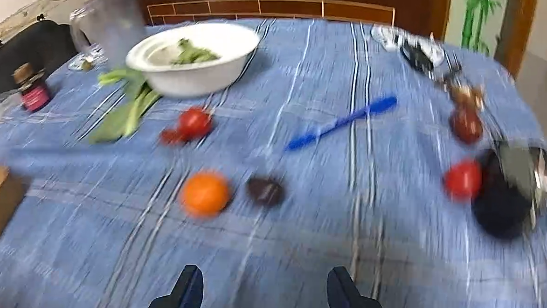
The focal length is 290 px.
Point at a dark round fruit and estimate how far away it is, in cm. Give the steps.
Position in the image: (264, 191)
Endpoints: (246, 192), (286, 192)
Size in the image = 286 − 246 = 40 px
Real size ≈ 2.7 cm
Depth = focal length × real size / size in the image = 290 × 2.7 / 40 = 19.6 cm
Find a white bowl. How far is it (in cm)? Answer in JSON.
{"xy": [193, 71], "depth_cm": 25.5}
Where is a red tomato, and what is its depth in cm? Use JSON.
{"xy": [462, 179], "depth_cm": 17.3}
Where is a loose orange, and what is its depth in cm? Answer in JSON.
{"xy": [205, 195], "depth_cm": 19.0}
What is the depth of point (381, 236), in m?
0.175
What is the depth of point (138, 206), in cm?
21.5
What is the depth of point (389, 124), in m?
0.244
